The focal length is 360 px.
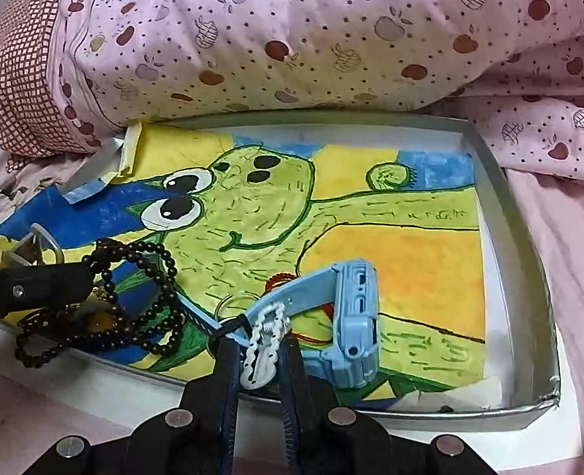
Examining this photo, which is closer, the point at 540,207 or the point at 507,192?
the point at 507,192

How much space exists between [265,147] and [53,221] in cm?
20.3

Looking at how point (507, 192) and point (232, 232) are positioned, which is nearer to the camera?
point (507, 192)

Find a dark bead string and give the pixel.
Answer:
(125, 302)

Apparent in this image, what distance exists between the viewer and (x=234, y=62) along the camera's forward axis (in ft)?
0.81

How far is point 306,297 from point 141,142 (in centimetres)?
25.7

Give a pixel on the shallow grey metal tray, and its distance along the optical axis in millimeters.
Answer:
(525,261), 161 millimeters

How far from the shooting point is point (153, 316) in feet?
0.62

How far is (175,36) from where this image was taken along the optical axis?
0.778 ft

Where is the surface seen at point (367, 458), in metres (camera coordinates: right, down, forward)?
(0.017, 0.045, 0.062)

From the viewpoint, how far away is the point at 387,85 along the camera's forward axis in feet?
0.82

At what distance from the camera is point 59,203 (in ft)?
0.86

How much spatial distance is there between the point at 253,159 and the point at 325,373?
22.3cm

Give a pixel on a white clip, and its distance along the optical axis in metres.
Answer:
(263, 348), 0.125 metres

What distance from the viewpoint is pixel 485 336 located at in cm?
15.8

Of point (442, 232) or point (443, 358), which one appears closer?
point (443, 358)

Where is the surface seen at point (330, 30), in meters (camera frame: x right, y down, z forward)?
(0.030, -0.141, 0.212)

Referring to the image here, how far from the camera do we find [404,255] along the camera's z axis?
208 millimetres

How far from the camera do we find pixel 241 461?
0.13m
